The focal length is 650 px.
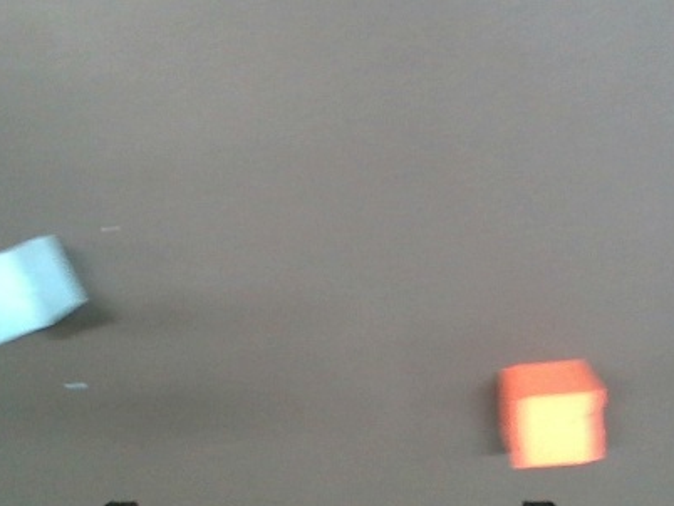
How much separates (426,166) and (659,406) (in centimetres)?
29.5

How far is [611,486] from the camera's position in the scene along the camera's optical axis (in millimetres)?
569

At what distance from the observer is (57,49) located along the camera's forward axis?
0.516 m

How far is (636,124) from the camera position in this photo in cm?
49.7

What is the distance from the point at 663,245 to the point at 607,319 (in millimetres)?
74

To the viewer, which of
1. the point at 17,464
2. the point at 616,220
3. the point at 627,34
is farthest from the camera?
the point at 17,464

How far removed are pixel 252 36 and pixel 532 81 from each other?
0.215 meters

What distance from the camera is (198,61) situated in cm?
51.0

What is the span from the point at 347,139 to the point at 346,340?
0.553 ft

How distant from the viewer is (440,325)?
54.5cm

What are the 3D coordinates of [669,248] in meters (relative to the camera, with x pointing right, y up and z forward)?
(0.270, 0.003, 0.516)

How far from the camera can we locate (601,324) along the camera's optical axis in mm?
535

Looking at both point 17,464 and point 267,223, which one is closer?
point 267,223

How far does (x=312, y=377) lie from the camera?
0.565m

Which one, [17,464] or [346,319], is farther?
[17,464]

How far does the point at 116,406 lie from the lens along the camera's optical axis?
1.917ft

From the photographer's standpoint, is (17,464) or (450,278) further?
(17,464)

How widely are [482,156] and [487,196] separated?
32mm

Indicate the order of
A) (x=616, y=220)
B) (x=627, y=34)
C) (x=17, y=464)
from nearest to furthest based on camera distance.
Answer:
(x=627, y=34) → (x=616, y=220) → (x=17, y=464)

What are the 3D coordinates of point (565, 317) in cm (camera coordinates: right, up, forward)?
(19.3, -5.4, 53.6)

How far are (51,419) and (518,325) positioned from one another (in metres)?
0.428

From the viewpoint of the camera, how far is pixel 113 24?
0.508 metres

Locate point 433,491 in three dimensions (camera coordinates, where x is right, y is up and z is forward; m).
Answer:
(0.089, -0.220, 0.582)
